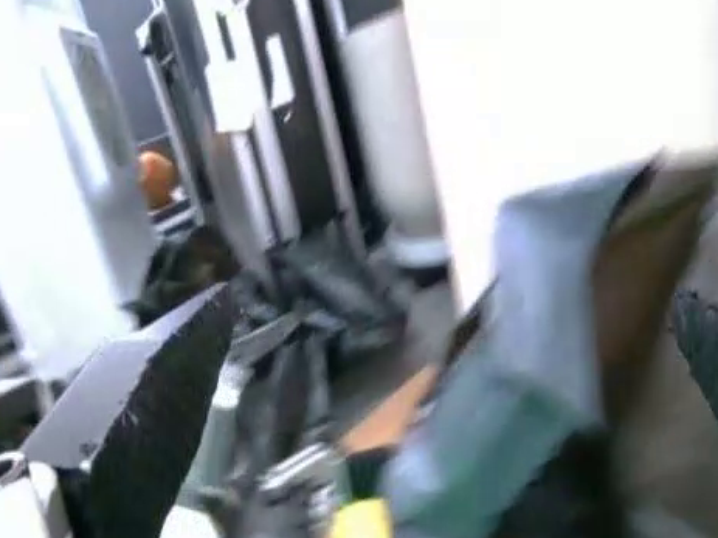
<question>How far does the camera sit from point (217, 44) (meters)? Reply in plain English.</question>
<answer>I'd say 1.047 m.</answer>
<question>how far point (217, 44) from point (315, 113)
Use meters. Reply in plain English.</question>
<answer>0.229 m</answer>
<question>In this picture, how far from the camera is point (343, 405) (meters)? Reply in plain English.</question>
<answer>0.864 m, roughly.</answer>
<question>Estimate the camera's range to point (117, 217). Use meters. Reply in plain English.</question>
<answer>Its depth is about 1.471 m.</answer>
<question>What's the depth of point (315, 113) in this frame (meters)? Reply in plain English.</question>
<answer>It's about 1.157 m away.</answer>
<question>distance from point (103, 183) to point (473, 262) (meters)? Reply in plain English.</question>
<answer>~1.071 m</answer>
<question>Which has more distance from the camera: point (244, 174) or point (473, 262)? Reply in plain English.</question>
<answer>Probably point (244, 174).</answer>
